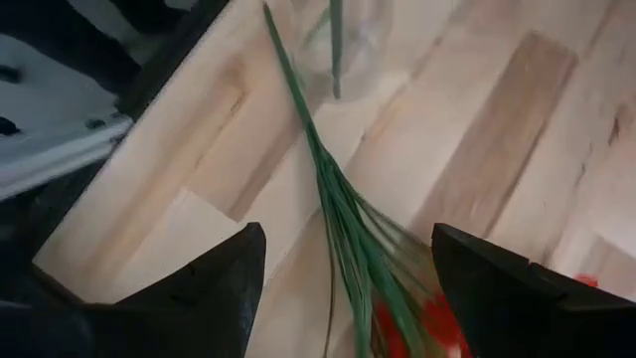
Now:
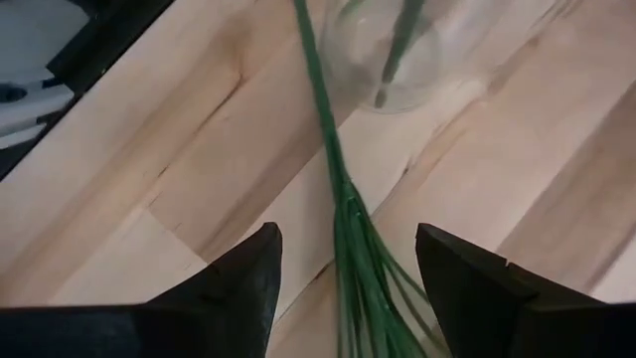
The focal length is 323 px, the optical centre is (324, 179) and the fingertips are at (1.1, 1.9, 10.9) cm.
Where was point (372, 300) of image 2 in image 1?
[353, 233]
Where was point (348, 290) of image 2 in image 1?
[334, 225]
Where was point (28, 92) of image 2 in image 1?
[105, 122]
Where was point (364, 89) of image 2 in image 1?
[326, 88]
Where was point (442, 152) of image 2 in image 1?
[386, 123]
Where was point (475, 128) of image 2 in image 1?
[406, 104]
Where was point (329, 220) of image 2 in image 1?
[313, 179]
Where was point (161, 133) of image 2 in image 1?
[192, 138]
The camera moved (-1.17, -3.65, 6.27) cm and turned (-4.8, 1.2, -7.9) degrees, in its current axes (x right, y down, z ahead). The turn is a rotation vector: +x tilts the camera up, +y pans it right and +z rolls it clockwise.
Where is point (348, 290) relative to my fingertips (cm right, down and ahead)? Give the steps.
Match in image 1: (334, 225)
Lens distortion: small
With the camera's turn undone = (334, 225) rotated by (4.8, -1.2, 7.9) degrees = (323, 198)
Parallax in y = 198 - 290 = -92 px
Pixels from centre = 198 - 179 = 19 px
Depth = (focal length * move down - pixels from centre * move ahead) / parallax = (323 * (-3.65) - 19 * 6.27) / (-92) = (-1178.95 - 119.13) / (-92) = -1298.08 / (-92) = 14.1 cm
Right of the camera = (x - centre x) * depth / focal length = (348 - 324) * 14.1 / 323 = 1.0 cm
Down from the camera = (y - centre y) * depth / focal length = (290 - 179) * 14.1 / 323 = 4.8 cm
Offset = (right, down, depth) - fingertips = (1.0, 4.8, 14.1) - (1.1, 1.9, 10.9) = (-0.1, 2.9, 3.2) cm
Would closing now pinch that exact spot? no
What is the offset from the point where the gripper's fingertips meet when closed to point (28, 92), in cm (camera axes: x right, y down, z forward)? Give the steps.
Match in image 1: (105, 122)
Lens distortion: small
With the camera's turn undone = (105, 122) rotated by (4.8, -1.2, 7.9) degrees = (102, 61)
Parallax in x = 102 - 28 = 74 px
Pixels from centre = 102 - 324 = -222 px
Depth = (focal length * move right - pixels from centre * move ahead) / parallax = (323 * (-1.17) - (-222) * 6.27) / 74 = (-377.91 - (-1391.94)) / 74 = 1014.03 / 74 = 13.7 cm
Right of the camera ~ -12.8 cm
Down from the camera ~ -3.7 cm
Offset = (right, down, depth) - fingertips = (-12.8, -3.7, 13.7) - (1.1, 1.9, 10.9) = (-13.9, -5.6, 2.8) cm
Would closing now pinch that exact spot? no
